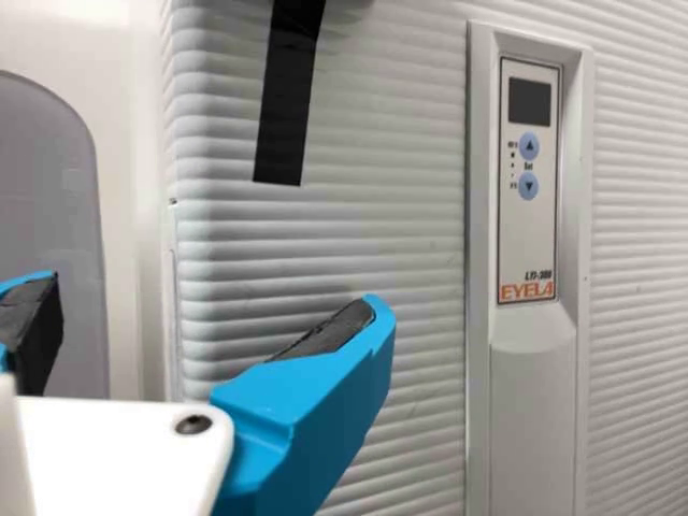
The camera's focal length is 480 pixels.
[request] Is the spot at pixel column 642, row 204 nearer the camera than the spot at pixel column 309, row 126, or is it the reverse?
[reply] The spot at pixel column 309, row 126.
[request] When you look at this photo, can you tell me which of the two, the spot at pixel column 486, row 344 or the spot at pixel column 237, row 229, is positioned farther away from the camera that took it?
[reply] The spot at pixel column 486, row 344.
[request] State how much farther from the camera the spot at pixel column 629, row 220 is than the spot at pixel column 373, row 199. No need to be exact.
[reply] 59 mm.
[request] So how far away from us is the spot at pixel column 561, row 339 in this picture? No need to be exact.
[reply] 233 mm.
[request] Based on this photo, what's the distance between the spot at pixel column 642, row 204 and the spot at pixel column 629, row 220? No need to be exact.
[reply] 12 mm.
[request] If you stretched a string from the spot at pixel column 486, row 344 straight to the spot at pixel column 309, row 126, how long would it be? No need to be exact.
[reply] 121 mm.
